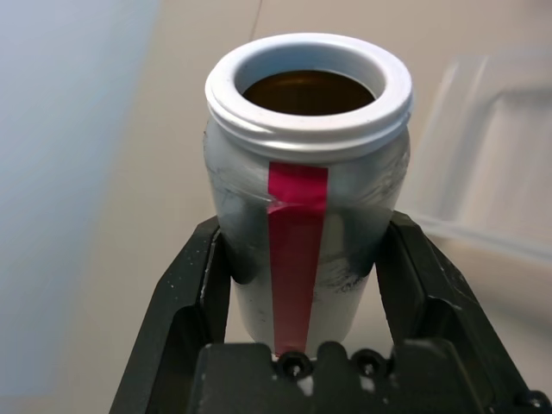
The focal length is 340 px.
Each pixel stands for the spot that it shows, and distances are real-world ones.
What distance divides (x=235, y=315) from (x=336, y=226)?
24.4 centimetres

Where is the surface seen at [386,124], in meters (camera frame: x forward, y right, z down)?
(0.070, 0.023, -0.017)

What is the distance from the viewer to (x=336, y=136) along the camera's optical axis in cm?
6.8

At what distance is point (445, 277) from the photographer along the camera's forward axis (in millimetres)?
82

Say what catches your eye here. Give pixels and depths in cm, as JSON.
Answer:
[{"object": "bottle", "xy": [306, 198], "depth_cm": 7.4}]

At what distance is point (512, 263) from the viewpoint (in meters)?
0.168

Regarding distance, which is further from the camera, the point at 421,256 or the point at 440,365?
the point at 421,256

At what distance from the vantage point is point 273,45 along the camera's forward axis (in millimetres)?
87

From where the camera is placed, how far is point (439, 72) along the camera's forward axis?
23.6 cm

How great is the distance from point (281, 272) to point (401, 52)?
24.3 cm

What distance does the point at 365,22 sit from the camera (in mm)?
306

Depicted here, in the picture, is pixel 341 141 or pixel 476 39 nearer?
pixel 341 141

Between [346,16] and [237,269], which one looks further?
[346,16]

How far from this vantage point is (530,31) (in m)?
0.202

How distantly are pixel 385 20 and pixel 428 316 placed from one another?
285 mm

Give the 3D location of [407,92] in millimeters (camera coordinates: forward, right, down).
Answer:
(73, 28, -25)

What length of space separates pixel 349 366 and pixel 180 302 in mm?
41

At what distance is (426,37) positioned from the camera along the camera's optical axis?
0.254m
